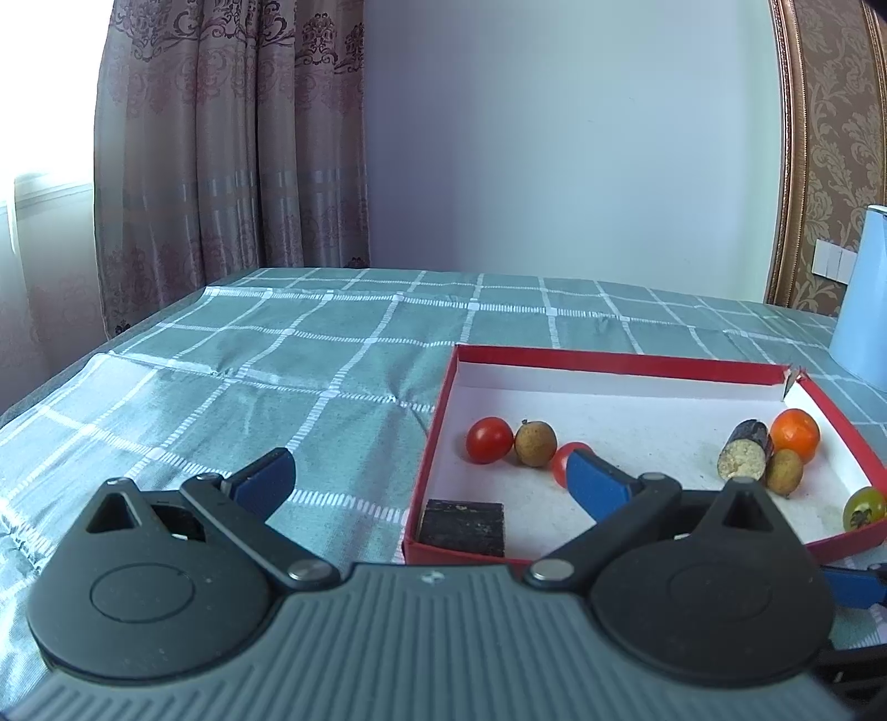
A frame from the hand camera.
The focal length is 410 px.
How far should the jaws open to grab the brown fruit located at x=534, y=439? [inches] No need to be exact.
about 1 inch

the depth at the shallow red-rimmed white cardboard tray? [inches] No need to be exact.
about 11 inches

